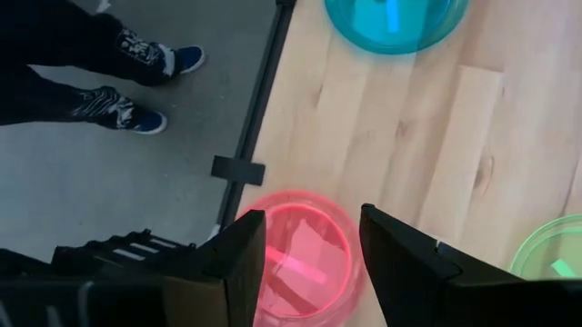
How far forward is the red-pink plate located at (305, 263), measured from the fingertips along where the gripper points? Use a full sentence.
Along the tool axis, the red-pink plate located at (305, 263) sits beyond the tool tip by 17 centimetres.
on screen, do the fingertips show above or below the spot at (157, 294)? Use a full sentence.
The fingertips appear above the spot at (157, 294) in the image.
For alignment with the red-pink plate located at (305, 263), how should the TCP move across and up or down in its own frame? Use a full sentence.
In the gripper's frame, pointing the fingers straight at the red-pink plate located at (305, 263) calls for a shift of 1 centimetre to the right and 16 centimetres down.
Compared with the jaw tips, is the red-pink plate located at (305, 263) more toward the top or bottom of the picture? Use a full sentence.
The red-pink plate located at (305, 263) is nearer the bottom of the picture than the jaw tips.
